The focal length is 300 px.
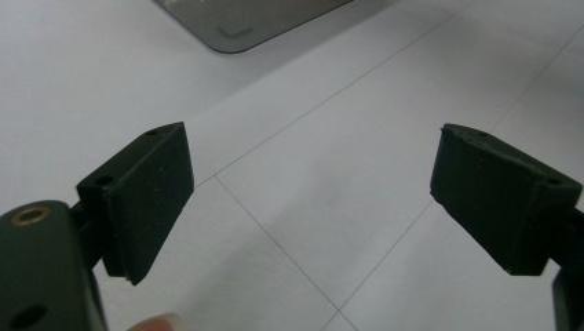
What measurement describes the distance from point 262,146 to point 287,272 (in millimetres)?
75

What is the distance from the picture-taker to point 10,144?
163mm

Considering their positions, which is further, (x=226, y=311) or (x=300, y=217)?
(x=300, y=217)

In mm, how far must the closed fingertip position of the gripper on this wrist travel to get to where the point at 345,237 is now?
66

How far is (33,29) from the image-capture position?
8.52 inches

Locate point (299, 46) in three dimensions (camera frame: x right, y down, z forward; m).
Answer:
(0.006, -0.095, 0.237)

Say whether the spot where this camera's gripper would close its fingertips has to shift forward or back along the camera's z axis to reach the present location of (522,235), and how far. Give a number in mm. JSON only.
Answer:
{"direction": "back", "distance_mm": 41}

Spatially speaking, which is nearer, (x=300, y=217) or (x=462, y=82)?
(x=300, y=217)

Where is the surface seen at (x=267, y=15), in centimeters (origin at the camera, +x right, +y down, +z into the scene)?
(-2.0, -12.5, 24.9)

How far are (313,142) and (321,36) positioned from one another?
0.111 meters

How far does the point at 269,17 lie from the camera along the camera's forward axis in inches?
9.80

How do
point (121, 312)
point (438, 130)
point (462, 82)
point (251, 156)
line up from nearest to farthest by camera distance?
point (121, 312)
point (251, 156)
point (438, 130)
point (462, 82)

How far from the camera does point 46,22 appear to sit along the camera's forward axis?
22.2cm

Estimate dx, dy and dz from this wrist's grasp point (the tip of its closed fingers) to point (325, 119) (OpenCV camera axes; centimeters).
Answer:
(1.7, -2.6, 9.0)

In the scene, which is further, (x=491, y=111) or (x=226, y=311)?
(x=491, y=111)

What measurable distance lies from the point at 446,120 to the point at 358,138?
2.76 inches

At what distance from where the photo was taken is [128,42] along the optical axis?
0.219 meters

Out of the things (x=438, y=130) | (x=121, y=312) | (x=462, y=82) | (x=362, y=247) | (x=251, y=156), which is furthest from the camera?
(x=462, y=82)

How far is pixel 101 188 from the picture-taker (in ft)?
0.212

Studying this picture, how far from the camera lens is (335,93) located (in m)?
0.212

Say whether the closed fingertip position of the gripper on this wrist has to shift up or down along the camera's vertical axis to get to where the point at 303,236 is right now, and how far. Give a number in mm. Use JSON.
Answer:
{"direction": "down", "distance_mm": 40}

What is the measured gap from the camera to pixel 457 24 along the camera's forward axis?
0.918ft

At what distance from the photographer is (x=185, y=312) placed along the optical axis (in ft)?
0.418

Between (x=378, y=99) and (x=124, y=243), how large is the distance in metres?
0.186

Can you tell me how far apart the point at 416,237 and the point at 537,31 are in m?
0.274

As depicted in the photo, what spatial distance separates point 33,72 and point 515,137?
0.327 metres

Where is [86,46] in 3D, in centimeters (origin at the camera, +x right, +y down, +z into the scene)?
(-14.8, -8.6, 21.3)
